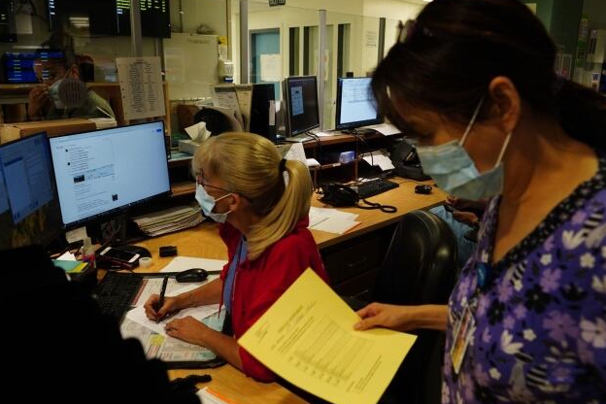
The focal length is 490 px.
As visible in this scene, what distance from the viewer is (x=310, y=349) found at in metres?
1.11

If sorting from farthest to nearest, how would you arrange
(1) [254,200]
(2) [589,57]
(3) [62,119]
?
1. (2) [589,57]
2. (3) [62,119]
3. (1) [254,200]

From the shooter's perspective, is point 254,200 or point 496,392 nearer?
point 496,392

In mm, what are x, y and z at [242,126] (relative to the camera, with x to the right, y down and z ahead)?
(-370, -459, 3012)

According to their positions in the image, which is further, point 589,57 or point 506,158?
point 589,57

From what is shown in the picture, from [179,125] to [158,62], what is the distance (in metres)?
2.70

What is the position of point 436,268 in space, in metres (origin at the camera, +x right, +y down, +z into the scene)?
(0.37, 0.18, 1.37)

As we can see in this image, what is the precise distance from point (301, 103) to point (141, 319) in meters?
2.26

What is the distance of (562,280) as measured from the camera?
0.70 meters

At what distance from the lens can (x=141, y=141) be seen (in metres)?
2.11

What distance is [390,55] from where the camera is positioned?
0.84 meters

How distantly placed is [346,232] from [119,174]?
43.3 inches

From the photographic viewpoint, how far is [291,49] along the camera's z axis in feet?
27.3

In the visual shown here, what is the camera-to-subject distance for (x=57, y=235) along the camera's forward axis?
177 cm

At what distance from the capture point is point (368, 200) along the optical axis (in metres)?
3.09

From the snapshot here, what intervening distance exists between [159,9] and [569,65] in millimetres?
5032

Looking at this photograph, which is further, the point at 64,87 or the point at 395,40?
the point at 64,87

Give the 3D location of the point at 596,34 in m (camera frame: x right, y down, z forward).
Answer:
(3.92, -2.24, 6.56)

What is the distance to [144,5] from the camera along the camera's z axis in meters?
5.70

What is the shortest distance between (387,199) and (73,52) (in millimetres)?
4172

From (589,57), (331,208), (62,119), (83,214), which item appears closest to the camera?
(83,214)

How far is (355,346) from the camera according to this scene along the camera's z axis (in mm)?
1137

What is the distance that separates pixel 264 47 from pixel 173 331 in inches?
314
